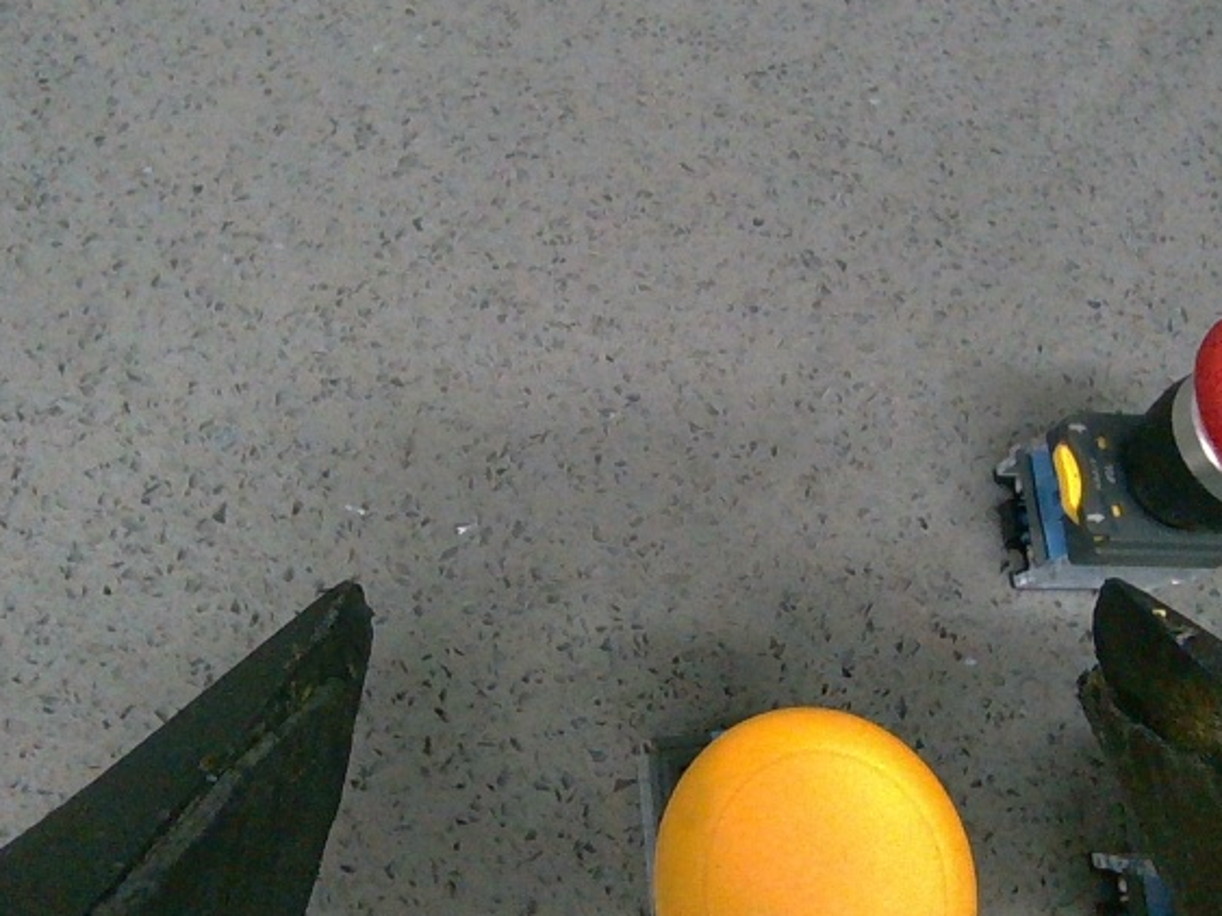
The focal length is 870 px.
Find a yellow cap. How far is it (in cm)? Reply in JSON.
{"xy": [815, 825], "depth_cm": 9.4}
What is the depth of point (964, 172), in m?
0.242
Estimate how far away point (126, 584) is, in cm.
17.5
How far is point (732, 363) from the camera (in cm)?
21.0
